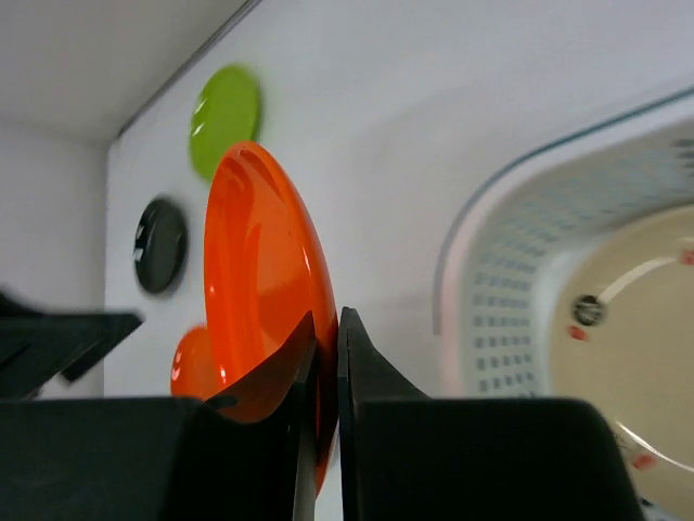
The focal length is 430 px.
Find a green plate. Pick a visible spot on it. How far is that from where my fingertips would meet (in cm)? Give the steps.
Where the fingertips would meet: at (333, 319), depth ≈ 14.9 cm
Green plate: at (225, 118), depth ≈ 55.4 cm
Forward = object depth − fingertip depth = 55.4 − 14.9 = 40.5 cm
Right of the fingertips ≈ -15.6 cm
Down from the fingertips ≈ -20.7 cm
Distance = √(forward² + right² + down²) = √(40.5² + (-15.6)² + (-20.7)²) = 48.1 cm
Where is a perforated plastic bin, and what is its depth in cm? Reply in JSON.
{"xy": [543, 214], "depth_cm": 23.4}
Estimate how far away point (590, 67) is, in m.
0.272
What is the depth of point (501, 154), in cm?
30.6
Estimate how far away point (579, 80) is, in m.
0.275
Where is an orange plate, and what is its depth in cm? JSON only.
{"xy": [266, 268], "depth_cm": 20.4}
